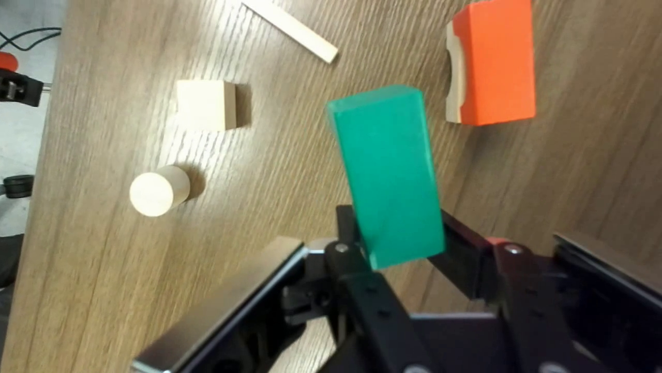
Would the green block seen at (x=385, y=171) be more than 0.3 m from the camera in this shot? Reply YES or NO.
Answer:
NO
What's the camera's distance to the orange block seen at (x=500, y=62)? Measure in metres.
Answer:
approximately 0.191 m
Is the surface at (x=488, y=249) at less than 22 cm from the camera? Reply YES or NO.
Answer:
YES
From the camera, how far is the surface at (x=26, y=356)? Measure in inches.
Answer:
approximately 11.8 in
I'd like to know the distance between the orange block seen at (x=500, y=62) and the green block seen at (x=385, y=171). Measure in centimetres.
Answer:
approximately 10.5 cm
